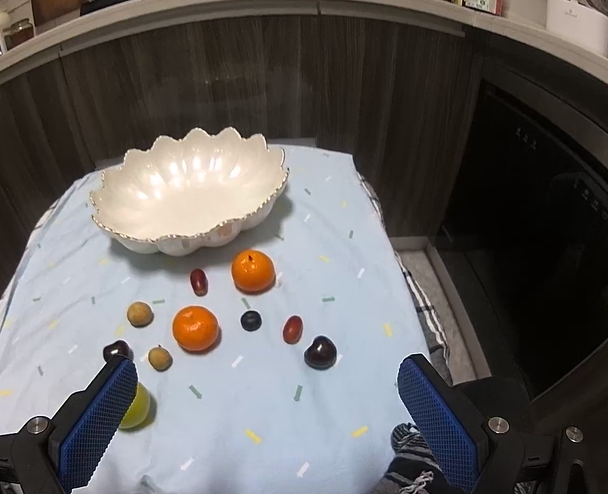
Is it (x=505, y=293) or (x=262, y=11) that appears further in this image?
(x=505, y=293)

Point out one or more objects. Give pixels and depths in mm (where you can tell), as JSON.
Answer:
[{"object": "apple", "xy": [139, 405]}, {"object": "plum", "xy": [321, 352], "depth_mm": 276}]

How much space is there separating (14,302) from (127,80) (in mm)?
524

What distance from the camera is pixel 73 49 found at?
46.6 cm

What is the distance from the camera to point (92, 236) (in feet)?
1.31

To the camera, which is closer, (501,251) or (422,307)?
(422,307)

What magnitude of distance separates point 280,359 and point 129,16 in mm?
678

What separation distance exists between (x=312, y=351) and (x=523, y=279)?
55.5 cm

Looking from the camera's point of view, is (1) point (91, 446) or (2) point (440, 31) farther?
(2) point (440, 31)

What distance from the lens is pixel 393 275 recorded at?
0.36m

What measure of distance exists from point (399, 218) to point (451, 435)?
3.038 ft

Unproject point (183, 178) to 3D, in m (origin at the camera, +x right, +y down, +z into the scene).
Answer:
(-0.198, -0.116, 0.498)

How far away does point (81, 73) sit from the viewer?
51.3 cm

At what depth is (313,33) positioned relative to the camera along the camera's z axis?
0.56m

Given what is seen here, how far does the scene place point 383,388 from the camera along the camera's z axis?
0.27 meters

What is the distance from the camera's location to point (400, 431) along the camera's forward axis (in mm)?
226

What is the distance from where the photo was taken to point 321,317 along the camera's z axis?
324 mm

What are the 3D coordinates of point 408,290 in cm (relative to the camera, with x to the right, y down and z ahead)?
(11.8, 4.7, 34.5)
